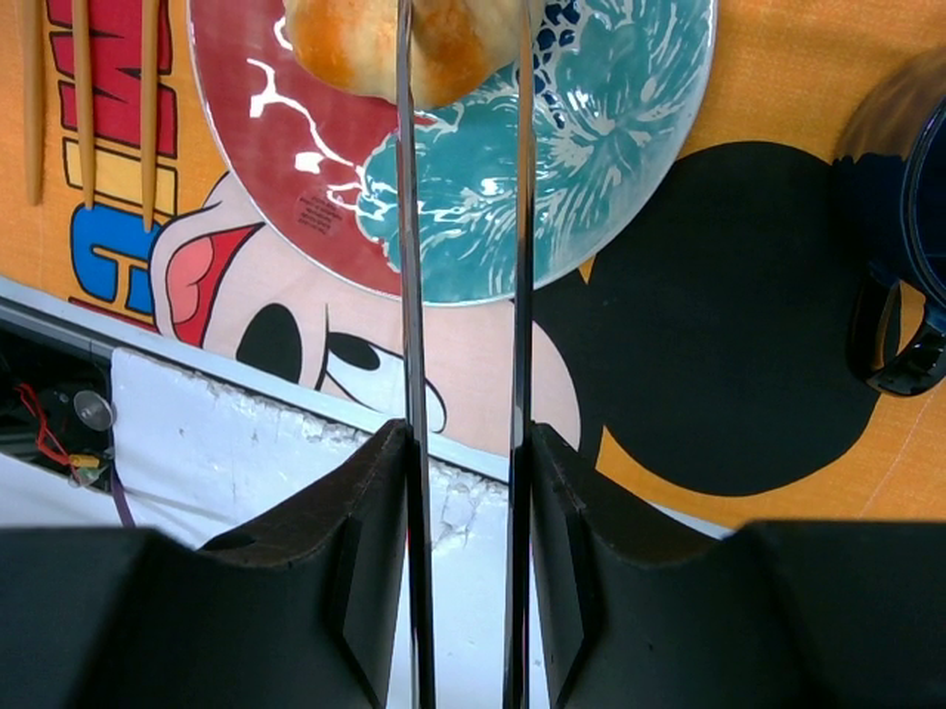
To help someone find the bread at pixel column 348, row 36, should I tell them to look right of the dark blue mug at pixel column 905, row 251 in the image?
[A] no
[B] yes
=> [A] no
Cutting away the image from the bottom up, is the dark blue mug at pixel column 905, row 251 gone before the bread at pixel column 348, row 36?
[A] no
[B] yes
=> [B] yes
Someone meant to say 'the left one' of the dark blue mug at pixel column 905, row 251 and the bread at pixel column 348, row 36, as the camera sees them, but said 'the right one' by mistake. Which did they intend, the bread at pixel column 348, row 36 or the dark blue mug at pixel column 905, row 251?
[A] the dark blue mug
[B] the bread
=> [B] the bread
